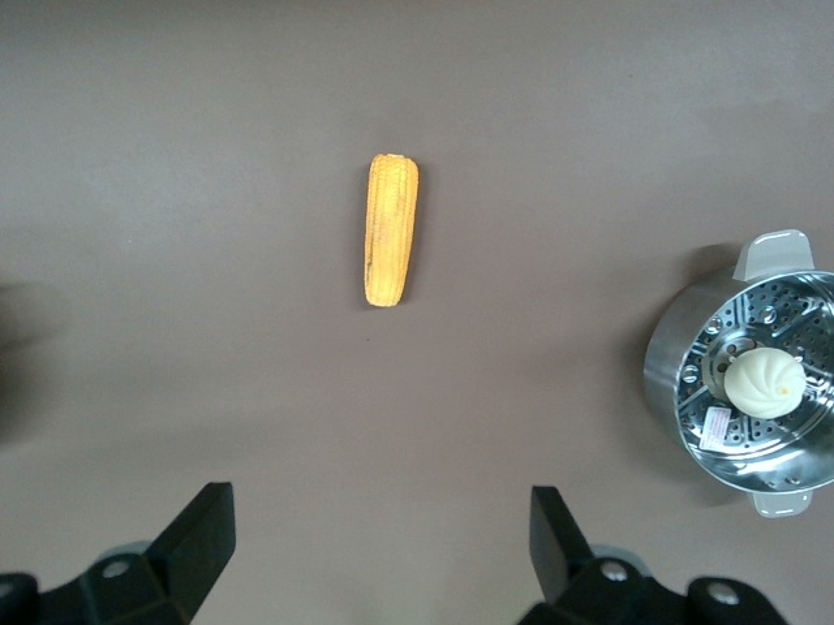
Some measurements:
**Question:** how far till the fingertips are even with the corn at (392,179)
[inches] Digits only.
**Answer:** 14.0

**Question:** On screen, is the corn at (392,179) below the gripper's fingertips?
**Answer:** no

